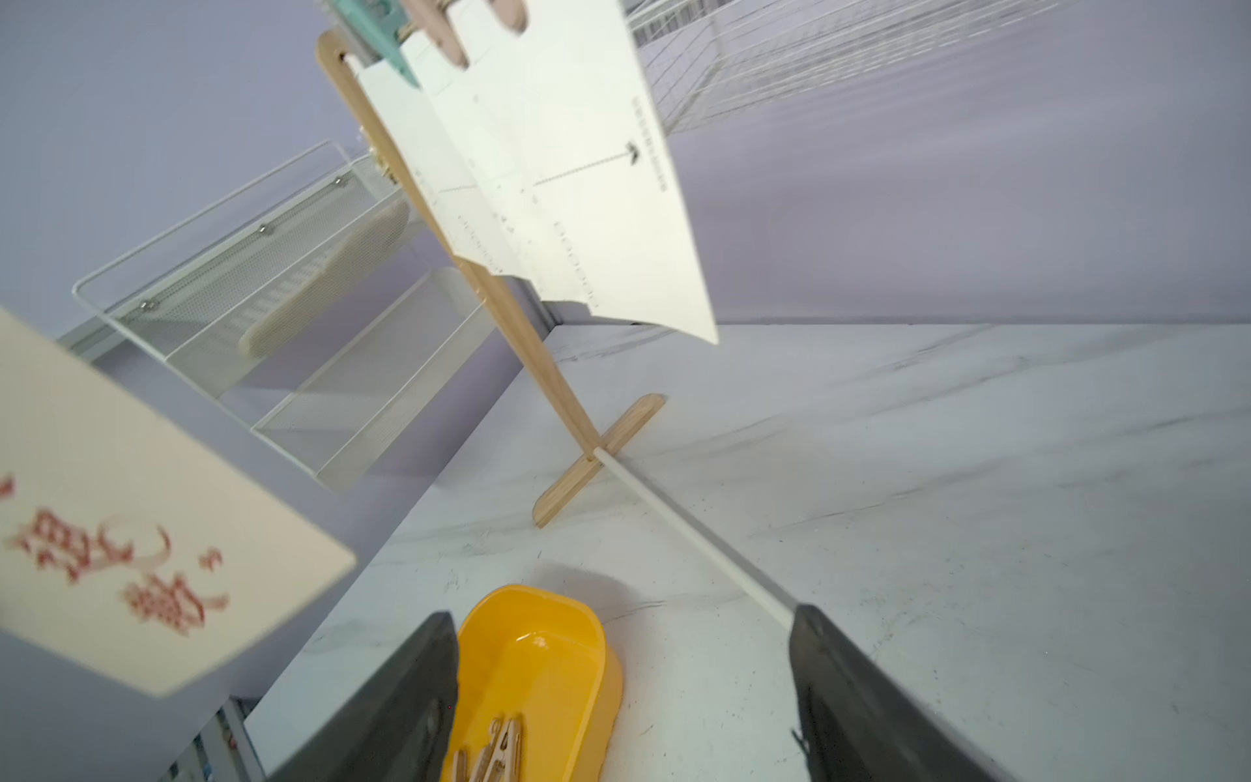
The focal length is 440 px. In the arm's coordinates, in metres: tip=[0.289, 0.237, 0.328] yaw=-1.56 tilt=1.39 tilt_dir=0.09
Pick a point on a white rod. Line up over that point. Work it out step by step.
White rod: pixel (619, 468)
Where the gripper would land: below the image
Offset right in the image ≈ -0.130 m
Offset up in the image ≈ 0.319 m
Image right, in the arm's axes = (cos(yaw), sin(yaw)) = (cos(-1.56), sin(-1.56)) = (0.011, -1.000)
Image up, in the arm's axes = (-sin(yaw), cos(yaw)) = (1.000, 0.011)
Move = offset right × image right + offset up × image up = -0.130 × (0.011, -1.000) + 0.319 × (1.000, 0.011) = (0.318, 0.134) m
Target = tip + move = (0.289, 0.237) + (0.318, 0.134) = (0.607, 0.371) m
Distance to move = √(0.318² + 0.134²) = 0.345 m
Lined up to begin with (within 0.02 m)? 0.345 ≥ 0.02, so no
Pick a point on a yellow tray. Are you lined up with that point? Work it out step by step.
Yellow tray: pixel (541, 669)
Where the gripper would land: below the image
Offset right in the image ≈ -0.222 m
Offset up in the image ≈ 0.131 m
Image right, in the arm's axes = (cos(yaw), sin(yaw)) = (cos(-1.56), sin(-1.56)) = (0.011, -1.000)
Image up, in the arm's axes = (-sin(yaw), cos(yaw)) = (1.000, 0.011)
Move = offset right × image right + offset up × image up = -0.222 × (0.011, -1.000) + 0.131 × (1.000, 0.011) = (0.129, 0.223) m
Target = tip + move = (0.289, 0.237) + (0.129, 0.223) = (0.418, 0.460) m
Distance to move = √(0.129² + 0.223²) = 0.258 m
Lined up (within 0.02 m)? 0.258 ≥ 0.02, so no
